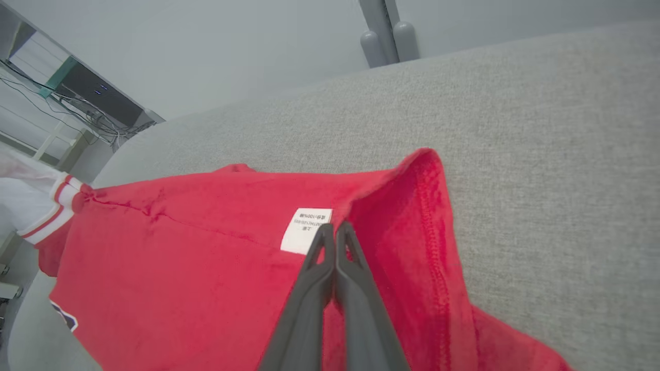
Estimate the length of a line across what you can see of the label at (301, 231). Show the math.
Physical size: about 3.2 cm
Edges: (287, 251), (318, 209)
Apparent size = sqrt((318 - 287)^2 + (251 - 209)^2) = 52 px
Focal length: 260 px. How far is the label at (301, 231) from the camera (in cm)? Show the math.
Distance from the camera = focal length * physical size / apparent size = 260 * 3.2 / 52 = 16.0 cm
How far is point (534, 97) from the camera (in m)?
0.156
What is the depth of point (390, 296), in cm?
12.3
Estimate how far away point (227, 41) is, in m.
0.638
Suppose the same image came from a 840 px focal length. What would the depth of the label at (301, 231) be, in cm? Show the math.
Distance from the camera = focal length * physical size / apparent size = 840 * 3.2 / 52 = 51.7 cm
